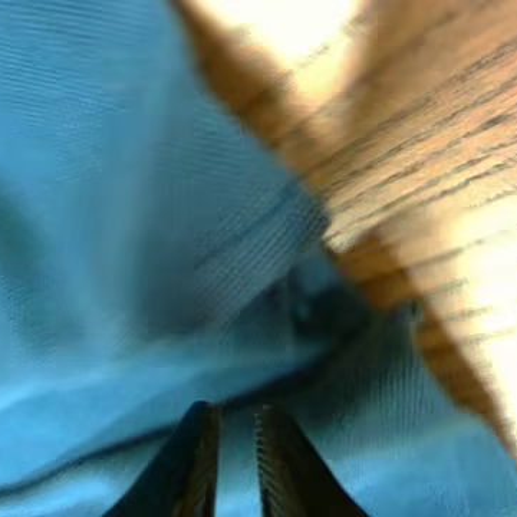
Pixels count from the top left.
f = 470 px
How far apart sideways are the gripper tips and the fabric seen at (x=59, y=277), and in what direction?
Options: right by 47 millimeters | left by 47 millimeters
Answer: left by 47 millimeters
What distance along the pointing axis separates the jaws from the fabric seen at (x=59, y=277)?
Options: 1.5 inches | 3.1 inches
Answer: 1.5 inches
